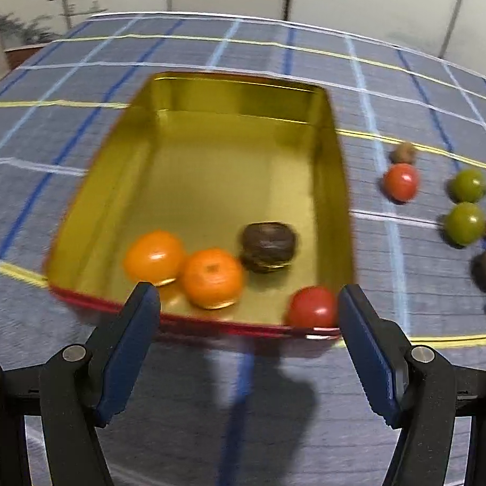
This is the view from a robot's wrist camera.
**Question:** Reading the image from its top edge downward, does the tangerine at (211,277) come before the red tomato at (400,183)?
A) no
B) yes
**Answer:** A) no

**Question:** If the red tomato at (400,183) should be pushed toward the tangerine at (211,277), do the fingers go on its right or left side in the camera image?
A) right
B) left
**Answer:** A) right

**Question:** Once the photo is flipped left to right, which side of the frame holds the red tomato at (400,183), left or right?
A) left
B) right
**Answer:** A) left

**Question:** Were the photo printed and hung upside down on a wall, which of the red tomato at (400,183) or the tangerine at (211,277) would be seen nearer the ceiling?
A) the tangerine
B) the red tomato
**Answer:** A) the tangerine

